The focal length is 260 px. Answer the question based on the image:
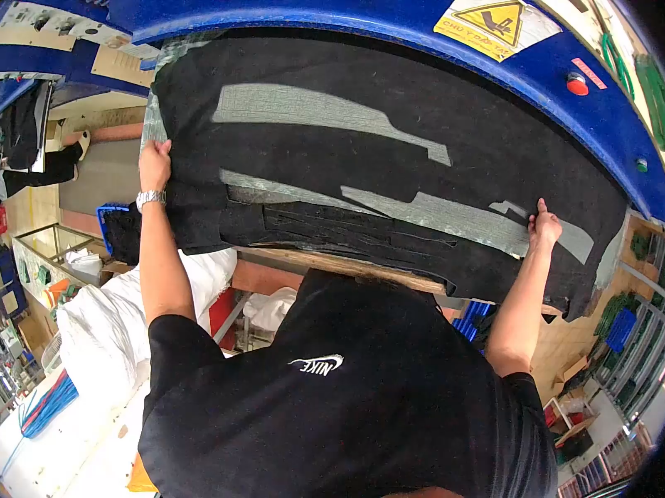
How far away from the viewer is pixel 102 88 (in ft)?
2.117

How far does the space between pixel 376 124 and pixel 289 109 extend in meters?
0.164

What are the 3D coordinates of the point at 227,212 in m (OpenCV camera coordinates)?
(-0.218, -0.077, 0.498)

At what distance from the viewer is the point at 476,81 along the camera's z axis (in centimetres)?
38.9

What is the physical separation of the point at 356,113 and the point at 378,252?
27.7cm

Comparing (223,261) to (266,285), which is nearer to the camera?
(223,261)

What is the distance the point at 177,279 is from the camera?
0.357 metres

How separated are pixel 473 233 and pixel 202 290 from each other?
43.41 inches

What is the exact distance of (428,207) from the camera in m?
0.478

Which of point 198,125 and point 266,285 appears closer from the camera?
point 198,125

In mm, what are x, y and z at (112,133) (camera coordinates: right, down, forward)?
(-1629, -888, 1231)

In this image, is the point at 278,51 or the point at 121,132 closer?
the point at 278,51

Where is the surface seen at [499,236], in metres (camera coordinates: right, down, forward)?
(0.375, -0.028, 0.485)

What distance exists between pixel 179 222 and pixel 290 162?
0.284 metres

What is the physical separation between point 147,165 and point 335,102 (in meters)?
0.376

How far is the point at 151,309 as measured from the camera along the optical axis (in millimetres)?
303

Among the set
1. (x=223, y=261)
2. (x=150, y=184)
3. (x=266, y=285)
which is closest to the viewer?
(x=150, y=184)

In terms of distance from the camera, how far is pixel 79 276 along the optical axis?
1.034m

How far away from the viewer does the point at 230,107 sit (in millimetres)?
422

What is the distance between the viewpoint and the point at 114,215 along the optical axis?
137.2 cm

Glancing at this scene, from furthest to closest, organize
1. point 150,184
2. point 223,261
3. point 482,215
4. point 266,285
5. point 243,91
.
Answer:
point 266,285
point 223,261
point 482,215
point 243,91
point 150,184

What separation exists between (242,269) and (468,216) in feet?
4.670

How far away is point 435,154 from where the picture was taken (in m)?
0.441
